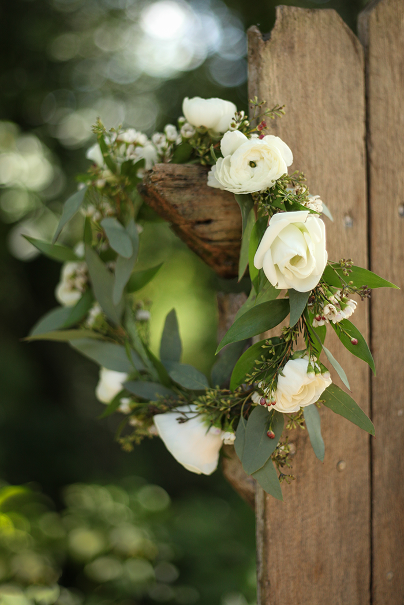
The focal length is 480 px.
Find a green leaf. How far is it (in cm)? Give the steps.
Position in the image: (125, 264)
Edge pixels: (115, 304), (134, 220)
Apparent span = √((134 − 115)² + (304 − 220)²) = 86 px
True span ≈ 7.3 cm
Depth = focal length × true span / apparent span = 480 × 7.3 / 86 = 40.7 cm
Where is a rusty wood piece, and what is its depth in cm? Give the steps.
Position in the image: (197, 212)
Edge pixels: (156, 165), (238, 262)
Apparent span = √((238 − 156)² + (262 − 165)²) = 127 px
True span ≈ 10.4 cm
Depth = focal length × true span / apparent span = 480 × 10.4 / 127 = 39.3 cm
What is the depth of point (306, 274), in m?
0.297
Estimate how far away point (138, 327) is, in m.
0.462
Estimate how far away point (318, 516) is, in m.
0.390
